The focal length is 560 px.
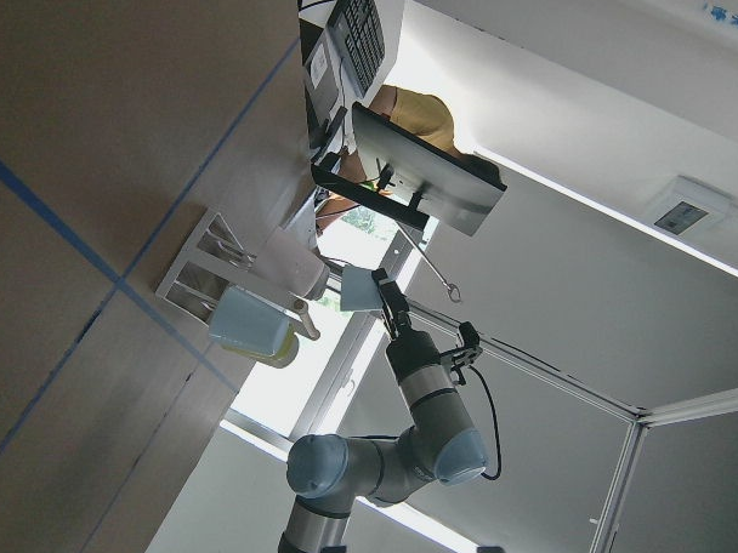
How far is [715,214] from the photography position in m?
2.365

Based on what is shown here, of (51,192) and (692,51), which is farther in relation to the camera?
(692,51)

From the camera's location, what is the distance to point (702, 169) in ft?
7.546

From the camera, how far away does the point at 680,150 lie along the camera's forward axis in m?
2.266

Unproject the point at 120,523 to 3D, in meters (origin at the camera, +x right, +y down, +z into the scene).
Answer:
(-0.439, 0.438, 1.003)

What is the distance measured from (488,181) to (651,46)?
1.656 m

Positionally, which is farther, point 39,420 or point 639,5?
point 639,5

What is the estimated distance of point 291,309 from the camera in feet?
2.305

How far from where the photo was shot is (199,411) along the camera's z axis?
114.0cm

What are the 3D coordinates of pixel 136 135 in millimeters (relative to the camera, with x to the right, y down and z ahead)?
(-217, -132, 528)

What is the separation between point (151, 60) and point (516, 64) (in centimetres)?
205.6

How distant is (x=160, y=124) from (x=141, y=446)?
0.586m

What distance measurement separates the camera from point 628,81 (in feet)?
7.064

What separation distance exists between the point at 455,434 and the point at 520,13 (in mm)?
1966

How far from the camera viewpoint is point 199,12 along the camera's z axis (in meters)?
0.531

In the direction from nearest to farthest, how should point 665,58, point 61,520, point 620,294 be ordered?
point 61,520 → point 665,58 → point 620,294

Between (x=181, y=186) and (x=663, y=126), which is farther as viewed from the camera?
(x=663, y=126)

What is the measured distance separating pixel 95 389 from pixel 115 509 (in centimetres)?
37.3

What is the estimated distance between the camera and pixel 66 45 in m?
0.402

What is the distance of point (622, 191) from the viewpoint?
2658mm

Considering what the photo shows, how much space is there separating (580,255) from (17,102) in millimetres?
2751

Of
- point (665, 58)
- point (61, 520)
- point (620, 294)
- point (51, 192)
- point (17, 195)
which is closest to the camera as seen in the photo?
point (17, 195)

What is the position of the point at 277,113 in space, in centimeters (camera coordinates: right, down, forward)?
(-13.1, -23.3, 80.7)
